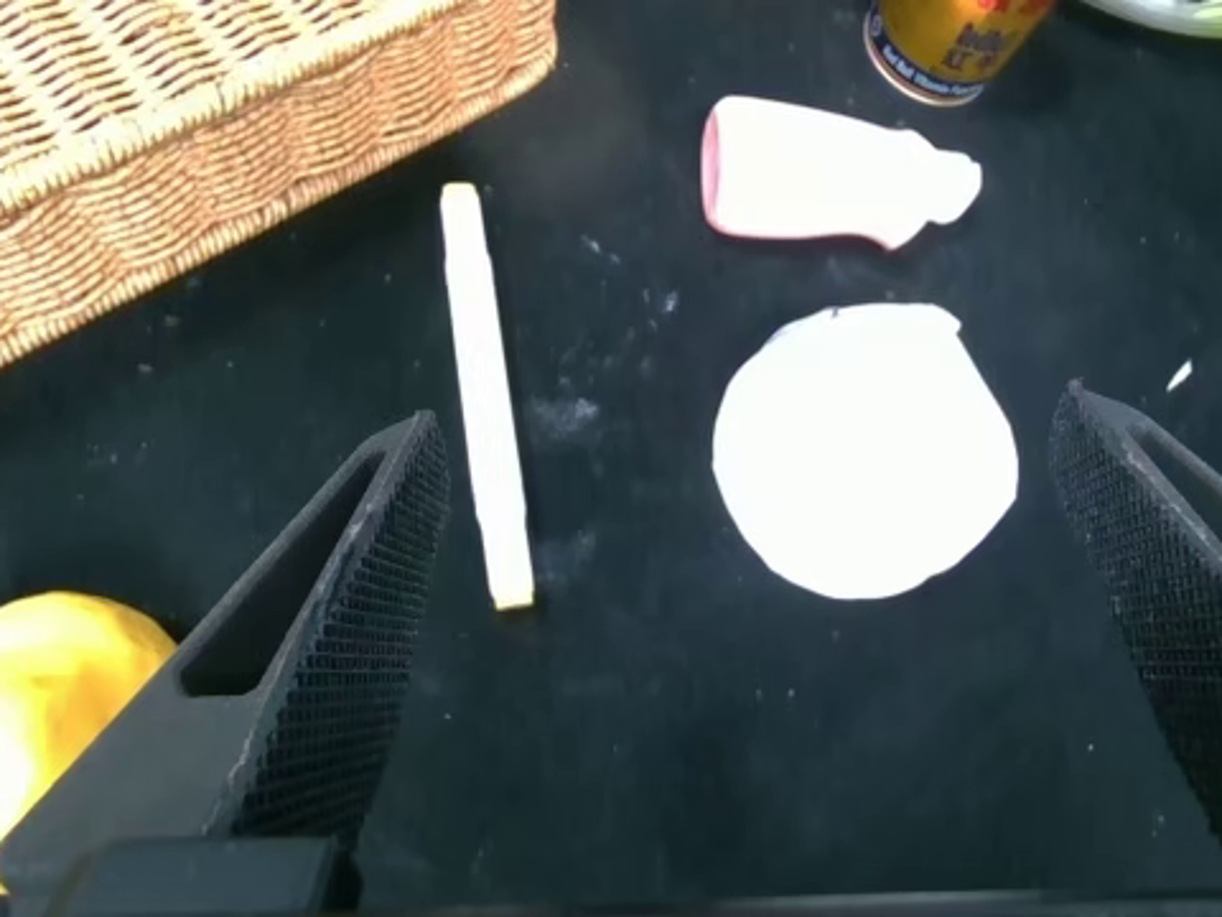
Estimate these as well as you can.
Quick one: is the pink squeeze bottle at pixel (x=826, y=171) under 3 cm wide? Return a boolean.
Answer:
False
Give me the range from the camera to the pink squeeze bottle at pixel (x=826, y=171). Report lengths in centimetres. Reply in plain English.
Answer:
Seen from the camera, the pink squeeze bottle at pixel (x=826, y=171) lies at a depth of 31.9 cm.
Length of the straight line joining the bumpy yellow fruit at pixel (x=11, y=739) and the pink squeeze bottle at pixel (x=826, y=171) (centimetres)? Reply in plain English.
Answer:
Measured point to point, the bumpy yellow fruit at pixel (x=11, y=739) and the pink squeeze bottle at pixel (x=826, y=171) are 29.7 cm apart.
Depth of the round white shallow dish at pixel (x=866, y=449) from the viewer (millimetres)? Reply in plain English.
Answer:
The round white shallow dish at pixel (x=866, y=449) has a depth from the camera of 281 mm.
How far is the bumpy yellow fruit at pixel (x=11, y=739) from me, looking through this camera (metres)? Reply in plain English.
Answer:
The bumpy yellow fruit at pixel (x=11, y=739) is at a depth of 0.163 m.
